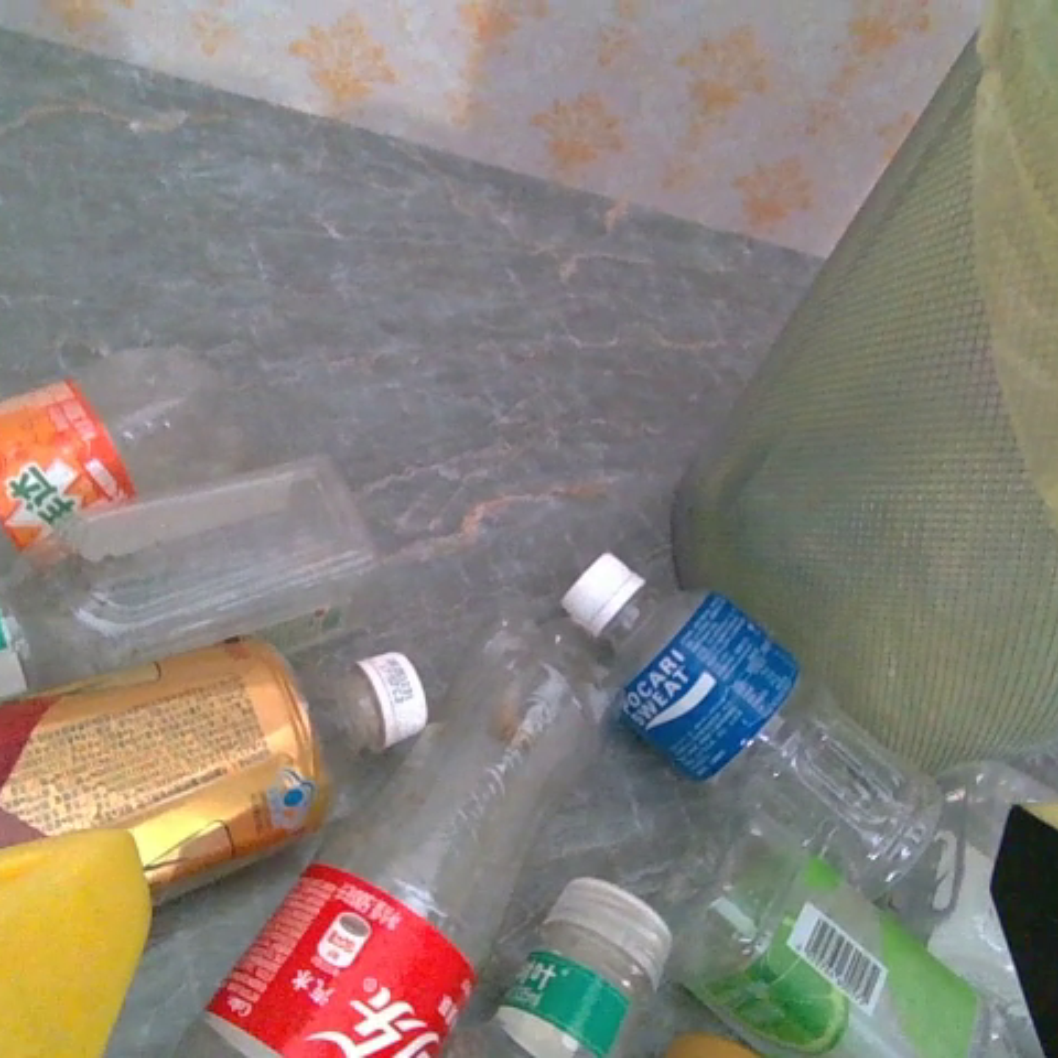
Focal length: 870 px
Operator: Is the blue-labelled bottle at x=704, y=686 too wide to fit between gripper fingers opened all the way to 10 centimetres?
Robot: no
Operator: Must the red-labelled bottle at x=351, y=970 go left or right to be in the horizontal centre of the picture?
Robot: right
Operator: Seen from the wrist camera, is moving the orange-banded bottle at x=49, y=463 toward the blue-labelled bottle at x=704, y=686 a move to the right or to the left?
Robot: right
